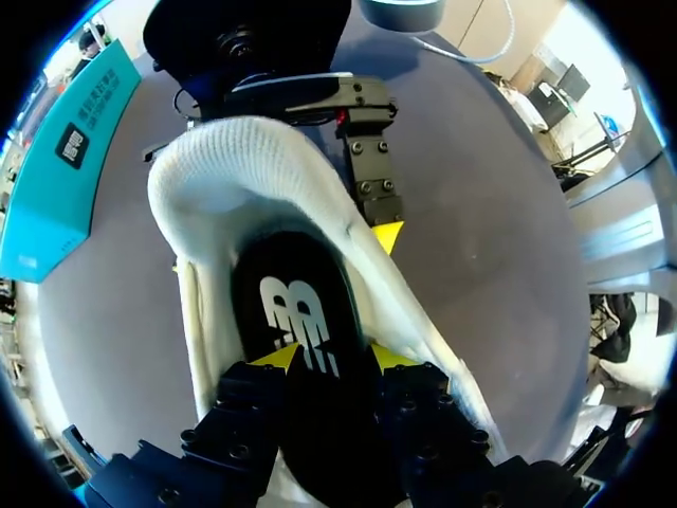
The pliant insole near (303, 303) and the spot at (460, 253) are 5.2 inches apart.
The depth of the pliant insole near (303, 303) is 4.2 inches.
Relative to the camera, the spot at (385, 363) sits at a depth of 3.3 inches.
